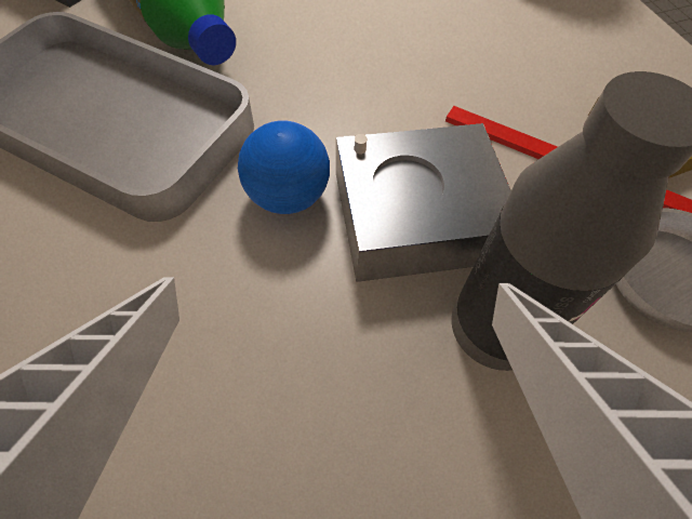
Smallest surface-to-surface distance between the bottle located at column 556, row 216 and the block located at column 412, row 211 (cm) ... 1.2
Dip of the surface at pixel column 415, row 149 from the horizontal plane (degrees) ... 1
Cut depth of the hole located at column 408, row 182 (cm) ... 0.4
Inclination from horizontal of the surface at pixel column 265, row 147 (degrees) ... 23
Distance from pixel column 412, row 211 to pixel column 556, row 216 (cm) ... 11.1
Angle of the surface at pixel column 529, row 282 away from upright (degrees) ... 0
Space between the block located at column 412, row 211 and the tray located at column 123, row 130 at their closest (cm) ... 6.6
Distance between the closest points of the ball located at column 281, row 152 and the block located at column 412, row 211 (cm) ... 0.6
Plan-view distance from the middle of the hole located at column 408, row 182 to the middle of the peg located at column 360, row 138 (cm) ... 3.6
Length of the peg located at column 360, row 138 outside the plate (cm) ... 0.8
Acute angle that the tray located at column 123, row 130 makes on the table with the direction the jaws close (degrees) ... 28
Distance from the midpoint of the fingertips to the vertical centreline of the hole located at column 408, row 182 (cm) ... 12.0
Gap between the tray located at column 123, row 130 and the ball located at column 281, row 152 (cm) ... 2.2
